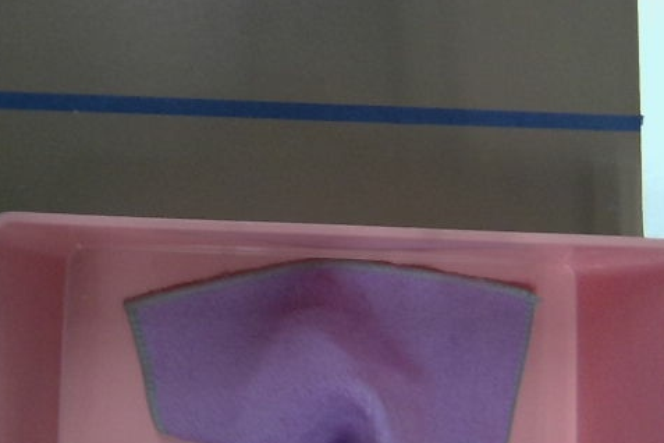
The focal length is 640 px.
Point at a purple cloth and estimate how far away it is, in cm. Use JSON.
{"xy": [344, 369], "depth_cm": 32.9}
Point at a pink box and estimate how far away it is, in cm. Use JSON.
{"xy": [17, 383], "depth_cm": 30.0}
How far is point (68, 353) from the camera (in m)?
0.361
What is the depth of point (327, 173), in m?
0.385
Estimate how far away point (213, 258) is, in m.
0.372
